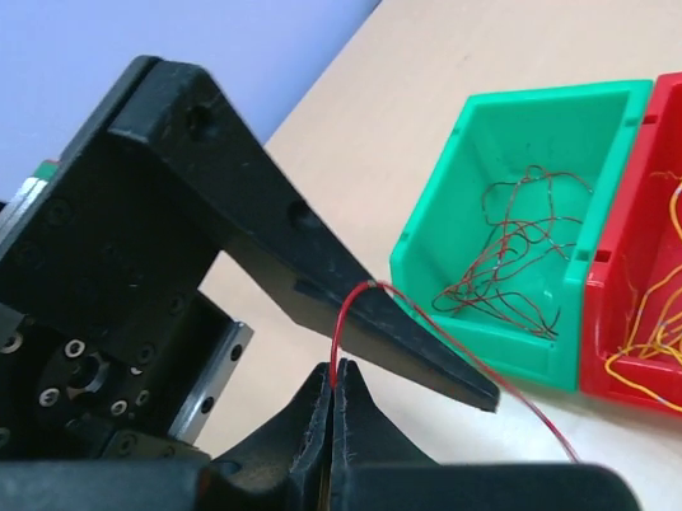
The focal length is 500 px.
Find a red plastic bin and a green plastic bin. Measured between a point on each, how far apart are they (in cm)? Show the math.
Red plastic bin: at (639, 251), depth ~ 27.3 cm
Green plastic bin: at (577, 130), depth ~ 32.9 cm
Difference in the image plane ~ 8.7 cm
Depth difference = 32.9 - 27.3 = 5.6 cm
Distance = sqrt(difference in the image plane**2 + depth difference**2) = sqrt(8.7**2 + 5.6**2) = 10.3 cm
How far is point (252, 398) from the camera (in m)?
0.437
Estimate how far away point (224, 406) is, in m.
0.450
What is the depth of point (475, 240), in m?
0.376
